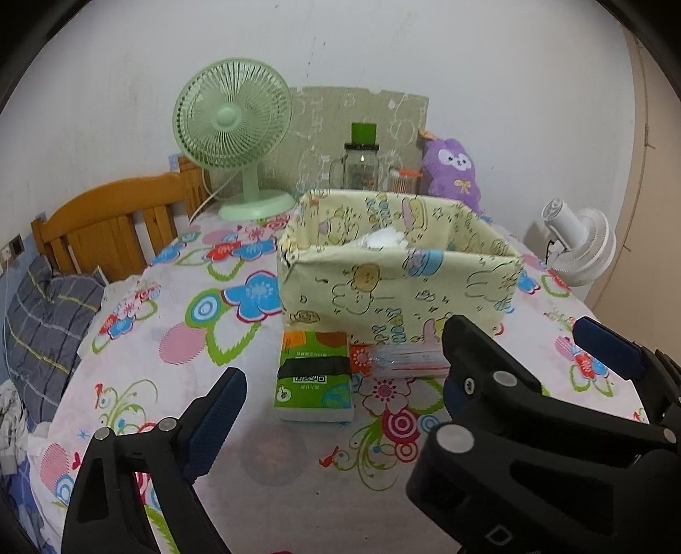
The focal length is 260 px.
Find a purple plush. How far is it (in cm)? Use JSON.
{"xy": [447, 164], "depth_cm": 51.5}
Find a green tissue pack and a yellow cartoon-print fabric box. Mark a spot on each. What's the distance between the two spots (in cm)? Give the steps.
Green tissue pack: pixel (313, 377), depth ~ 17.6 cm
Yellow cartoon-print fabric box: pixel (377, 295), depth ~ 19.0 cm
Difference across the image ~ 7.3 cm
Depth difference = 19.0 - 17.6 = 1.4 cm
Straight-line distance = sqrt(difference across the image**2 + depth difference**2) = sqrt(7.3**2 + 1.4**2) = 7.4 cm
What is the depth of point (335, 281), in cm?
18.1
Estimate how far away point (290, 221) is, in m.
0.21
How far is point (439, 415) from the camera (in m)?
0.18
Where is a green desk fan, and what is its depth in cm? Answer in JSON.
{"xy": [233, 110], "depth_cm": 31.2}
